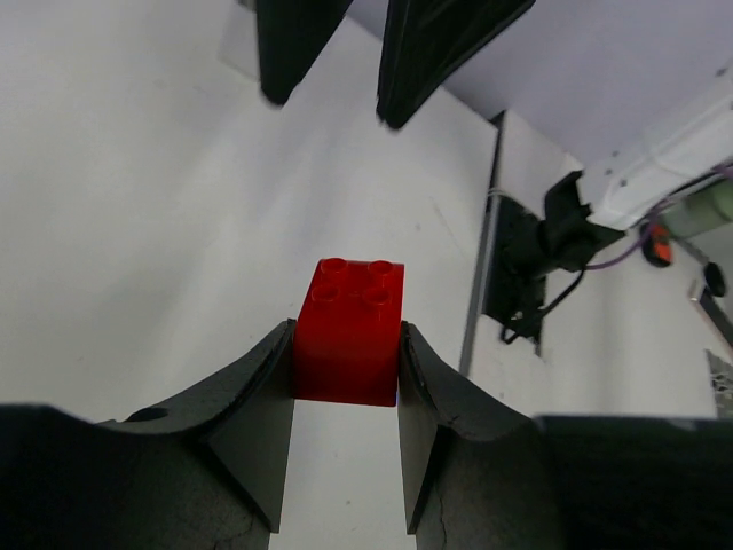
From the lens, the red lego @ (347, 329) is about 13.1 cm away.
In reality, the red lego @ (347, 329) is 3.0 cm wide.
